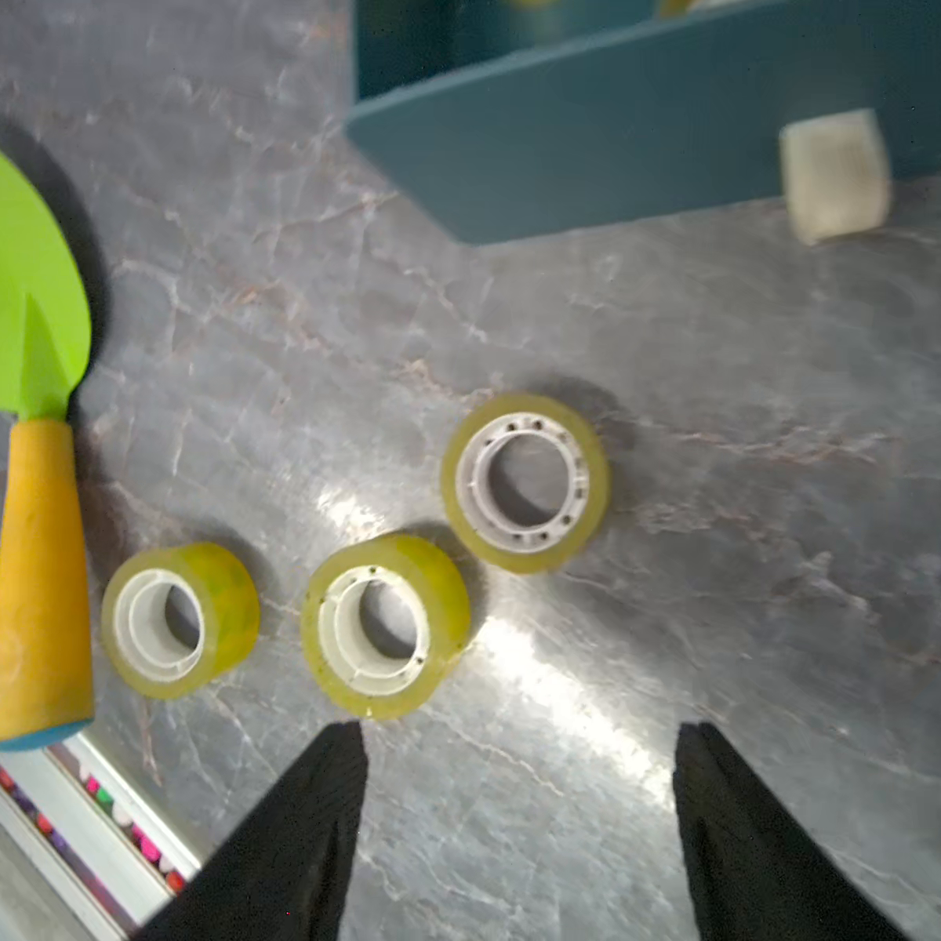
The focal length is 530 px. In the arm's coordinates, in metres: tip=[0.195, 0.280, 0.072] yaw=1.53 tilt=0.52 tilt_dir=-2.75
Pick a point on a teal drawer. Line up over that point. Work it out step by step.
Teal drawer: pixel (612, 138)
Where the gripper would land: (565, 643)
Gap right in the image ≈ 0.015 m
Gap up in the image ≈ 0.113 m
Image right, in the arm's axes = (cos(yaw), sin(yaw)) = (cos(1.53), sin(1.53)) = (0.041, 0.999)
Image up, in the arm's axes = (-sin(yaw), cos(yaw)) = (-0.999, 0.041)
Move = gap right · image right + gap up · image up = 0.015 · (0.041, 0.999) + 0.113 · (-0.999, 0.041) = (-0.112, 0.020) m
New position = tip + move = (0.195, 0.280) + (-0.112, 0.020) = (0.083, 0.300) m
Length of the move = √((-0.112)² + 0.020²) = 0.114 m
Already lined up (within 0.02 m)? 0.114 ≥ 0.02, so no
